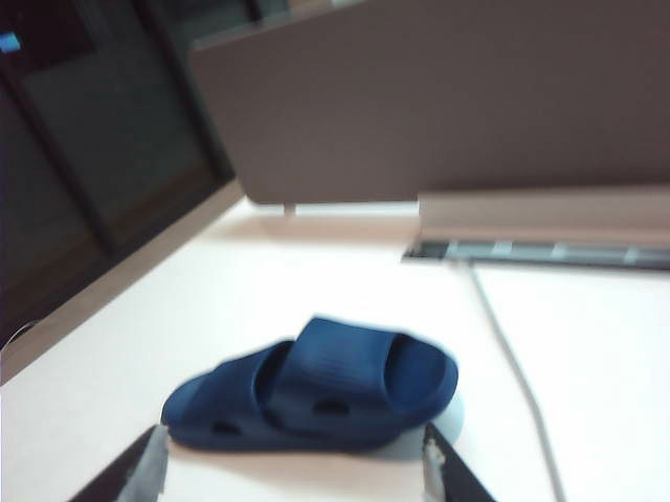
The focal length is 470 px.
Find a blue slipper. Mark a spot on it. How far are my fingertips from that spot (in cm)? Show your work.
Where the fingertips would meet: at (296, 434), depth ≈ 9.6 cm
Blue slipper: at (342, 387), depth ≈ 40.3 cm
Forward = object depth − fingertip depth = 40.3 − 9.6 = 30.7 cm
Right of the fingertips ≈ 1.0 cm
Down from the fingertips ≈ 8.0 cm
Straight-line distance = √(forward² + right² + down²) = √(30.7² + 1.0² + 8.0²) = 31.7 cm
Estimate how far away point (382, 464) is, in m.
0.434
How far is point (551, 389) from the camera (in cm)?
44.9
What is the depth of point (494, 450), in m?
0.416
